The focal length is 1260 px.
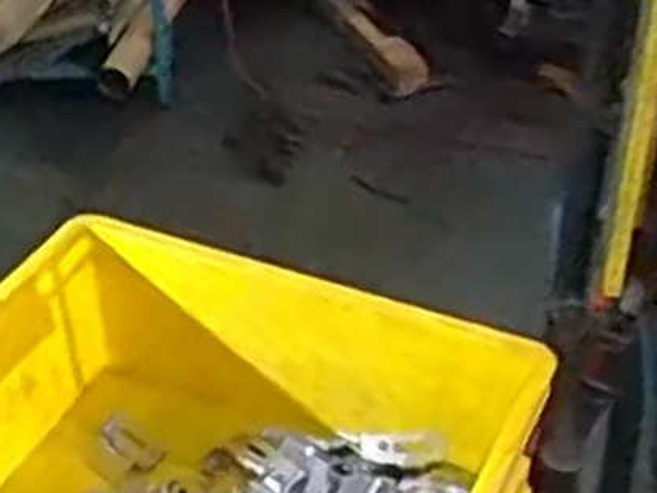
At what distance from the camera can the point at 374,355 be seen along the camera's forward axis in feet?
2.683

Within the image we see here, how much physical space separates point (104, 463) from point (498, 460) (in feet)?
0.956

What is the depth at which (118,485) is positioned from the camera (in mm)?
845

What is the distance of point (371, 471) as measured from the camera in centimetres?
76.7

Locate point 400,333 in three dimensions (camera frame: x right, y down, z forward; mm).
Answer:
(44, 54, 798)

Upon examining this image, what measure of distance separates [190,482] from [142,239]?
0.167 m

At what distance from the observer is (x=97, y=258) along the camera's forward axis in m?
0.870

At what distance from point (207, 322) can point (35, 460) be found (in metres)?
0.156

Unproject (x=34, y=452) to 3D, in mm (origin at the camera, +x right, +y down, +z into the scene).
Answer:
(-205, 144, 863)

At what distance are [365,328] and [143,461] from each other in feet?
0.598

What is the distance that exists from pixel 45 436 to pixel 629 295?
1.411ft

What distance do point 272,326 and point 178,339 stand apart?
79 millimetres

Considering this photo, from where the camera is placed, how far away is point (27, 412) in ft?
2.749

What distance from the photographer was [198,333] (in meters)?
0.869

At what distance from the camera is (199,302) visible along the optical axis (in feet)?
2.806

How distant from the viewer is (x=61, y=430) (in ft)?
2.902

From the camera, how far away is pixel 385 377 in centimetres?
82.5

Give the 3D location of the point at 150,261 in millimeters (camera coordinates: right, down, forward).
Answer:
(-122, 10, 856)
